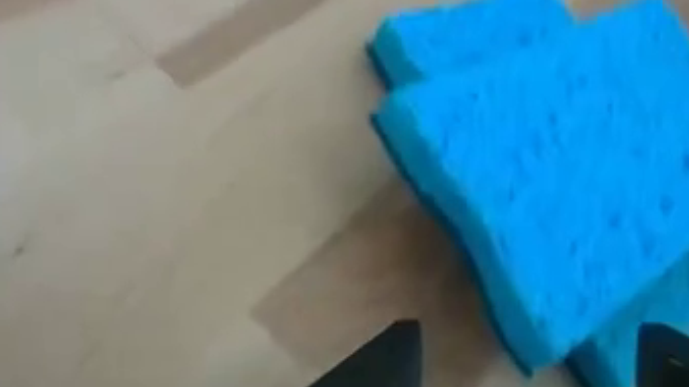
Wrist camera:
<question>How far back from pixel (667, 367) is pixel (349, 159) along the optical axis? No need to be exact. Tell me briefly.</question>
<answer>Close to 79 mm.</answer>
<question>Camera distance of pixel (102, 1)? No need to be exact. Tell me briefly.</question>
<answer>Approximately 162 mm.</answer>
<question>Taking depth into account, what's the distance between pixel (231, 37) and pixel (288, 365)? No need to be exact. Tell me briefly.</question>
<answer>Best guess: 82 mm.</answer>
